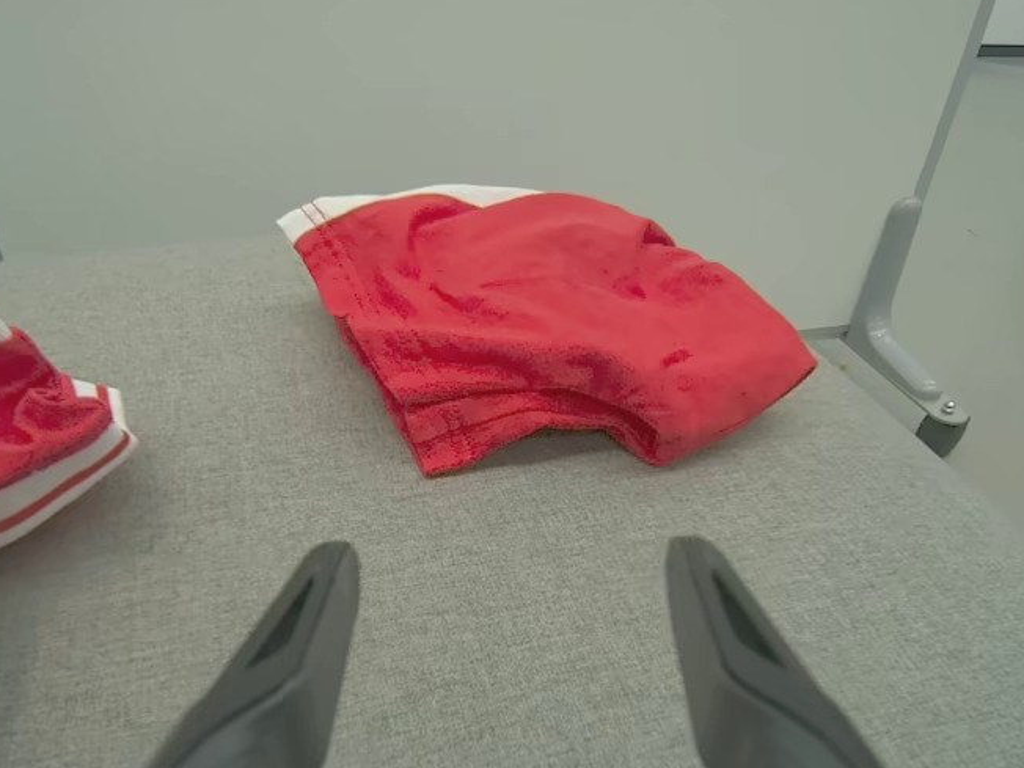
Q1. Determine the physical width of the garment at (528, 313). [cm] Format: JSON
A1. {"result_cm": 16.9}

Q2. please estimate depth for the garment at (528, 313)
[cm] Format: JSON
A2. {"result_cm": 26.7}

